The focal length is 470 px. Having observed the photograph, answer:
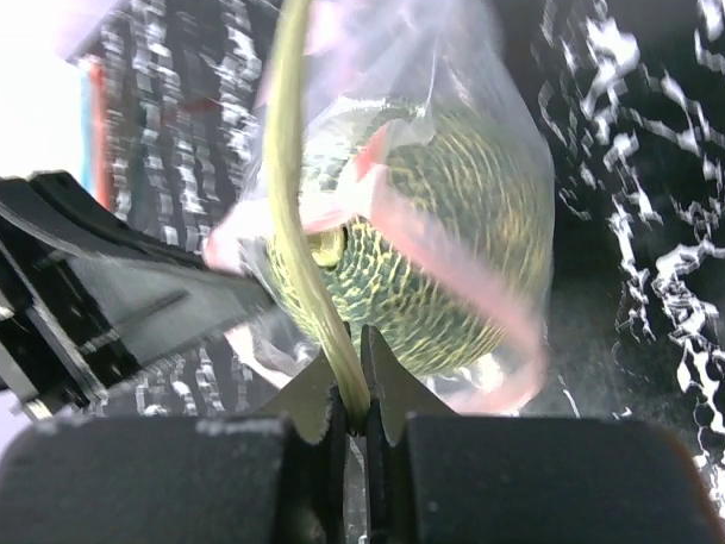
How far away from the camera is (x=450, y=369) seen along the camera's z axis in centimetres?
18.9

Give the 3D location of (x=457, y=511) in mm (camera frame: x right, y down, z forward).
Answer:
(6, 15, 30)

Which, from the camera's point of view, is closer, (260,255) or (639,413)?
(260,255)

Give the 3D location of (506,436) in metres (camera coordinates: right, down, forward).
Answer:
(0.010, 0.012, 0.033)

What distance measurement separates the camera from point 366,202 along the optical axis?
0.496 ft

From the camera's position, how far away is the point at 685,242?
0.891 feet

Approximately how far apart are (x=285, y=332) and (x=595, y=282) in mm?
208

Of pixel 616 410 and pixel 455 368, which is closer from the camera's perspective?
pixel 455 368

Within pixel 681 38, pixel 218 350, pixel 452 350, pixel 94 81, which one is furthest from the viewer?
pixel 94 81

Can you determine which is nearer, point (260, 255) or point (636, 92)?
point (260, 255)

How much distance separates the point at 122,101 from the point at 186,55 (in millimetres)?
150

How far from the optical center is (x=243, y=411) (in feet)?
1.651

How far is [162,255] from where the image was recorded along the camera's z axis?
7.98 inches

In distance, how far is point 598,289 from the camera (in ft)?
0.982

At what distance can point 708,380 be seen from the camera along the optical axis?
10.48 inches

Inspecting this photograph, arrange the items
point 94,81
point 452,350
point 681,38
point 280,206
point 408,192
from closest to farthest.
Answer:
point 280,206
point 408,192
point 452,350
point 681,38
point 94,81

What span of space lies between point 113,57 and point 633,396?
734mm

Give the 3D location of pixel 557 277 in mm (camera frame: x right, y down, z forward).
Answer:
(131, 4, 313)

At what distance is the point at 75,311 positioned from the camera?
196 millimetres

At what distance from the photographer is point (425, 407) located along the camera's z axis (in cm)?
8.3

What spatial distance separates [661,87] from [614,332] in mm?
151

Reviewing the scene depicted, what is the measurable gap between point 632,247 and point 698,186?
4.8 cm

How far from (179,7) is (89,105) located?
200mm
